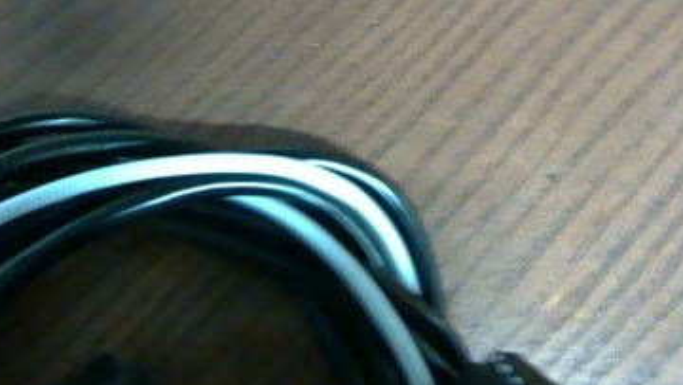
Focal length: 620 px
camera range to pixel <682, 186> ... 12 centimeters
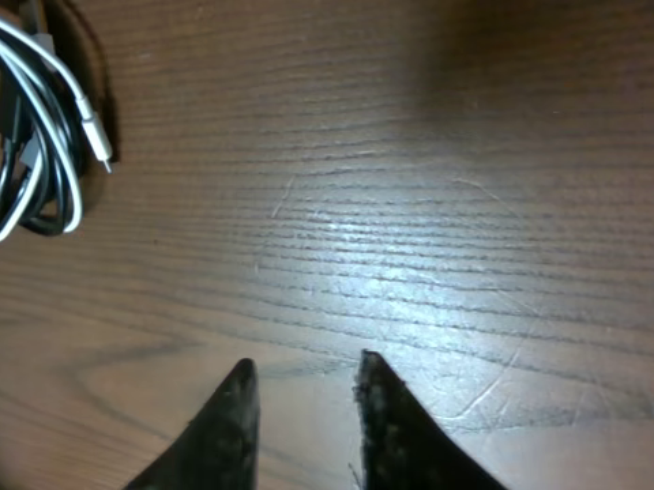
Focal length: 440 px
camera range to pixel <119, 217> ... 19 centimeters
